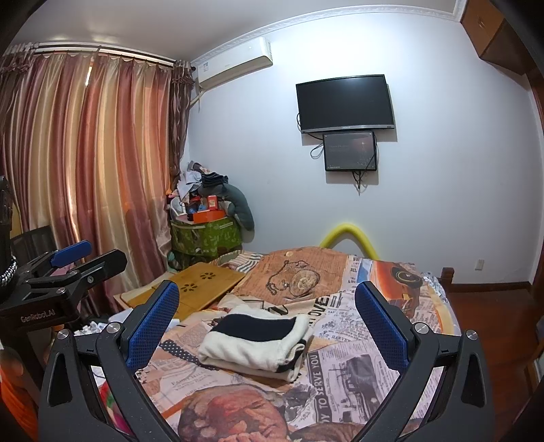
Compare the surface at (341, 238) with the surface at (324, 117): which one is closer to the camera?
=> surface at (324, 117)
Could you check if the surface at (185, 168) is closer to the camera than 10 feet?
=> yes
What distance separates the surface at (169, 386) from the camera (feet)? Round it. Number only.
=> 1
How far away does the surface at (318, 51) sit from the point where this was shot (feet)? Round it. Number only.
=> 4
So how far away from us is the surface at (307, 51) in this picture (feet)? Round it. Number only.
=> 4
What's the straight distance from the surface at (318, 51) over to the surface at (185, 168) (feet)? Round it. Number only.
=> 6
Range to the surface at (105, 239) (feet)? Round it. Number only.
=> 4
